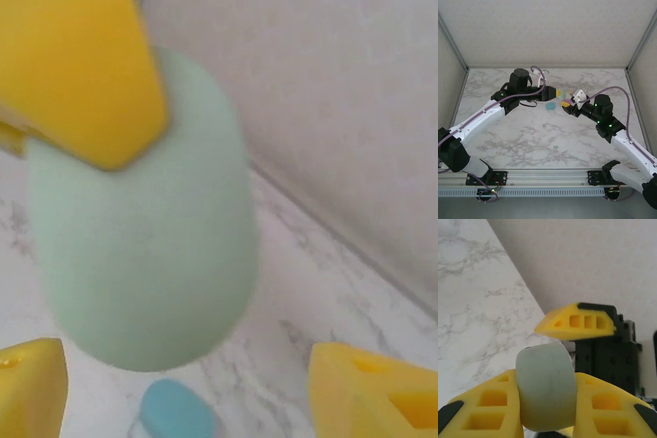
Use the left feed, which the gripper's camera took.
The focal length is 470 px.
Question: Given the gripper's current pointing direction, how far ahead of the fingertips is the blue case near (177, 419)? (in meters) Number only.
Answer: 0.165

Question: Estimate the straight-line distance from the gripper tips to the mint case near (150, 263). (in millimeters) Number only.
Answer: 28

